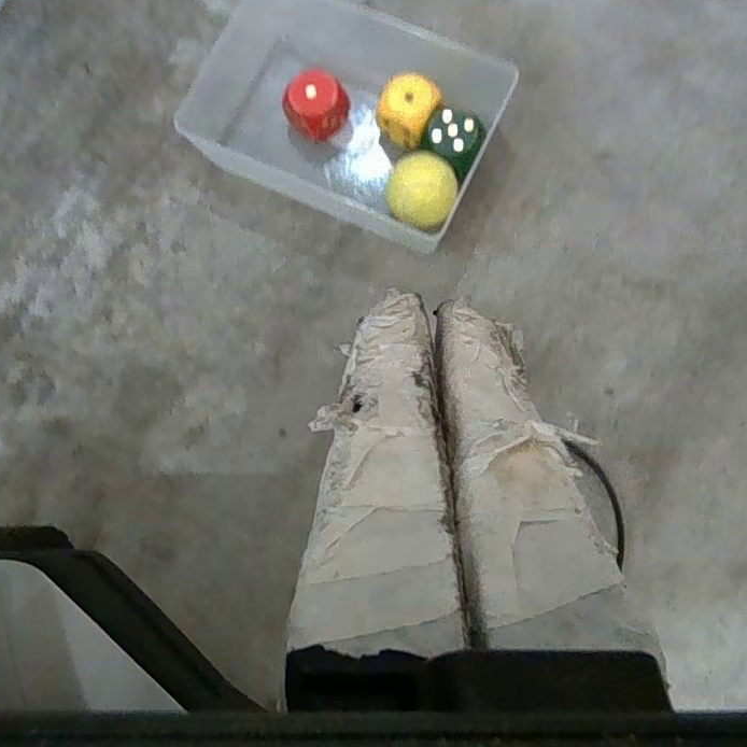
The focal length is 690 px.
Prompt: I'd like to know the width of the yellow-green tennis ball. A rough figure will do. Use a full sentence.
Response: The breadth of the yellow-green tennis ball is about 63 mm.

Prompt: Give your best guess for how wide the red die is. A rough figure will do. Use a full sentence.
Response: The red die has a width of 61 mm.

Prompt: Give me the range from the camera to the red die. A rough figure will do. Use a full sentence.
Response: From the lens, the red die is about 649 mm away.

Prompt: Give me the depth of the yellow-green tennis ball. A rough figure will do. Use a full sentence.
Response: The yellow-green tennis ball lies at roughly 620 mm from the camera.

